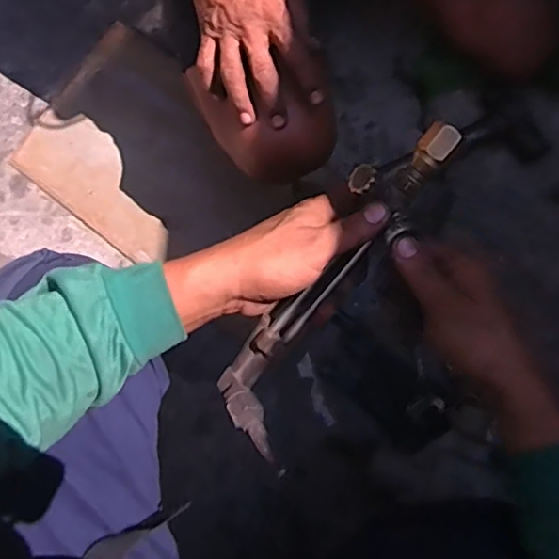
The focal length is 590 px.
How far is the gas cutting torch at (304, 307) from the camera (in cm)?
42.5
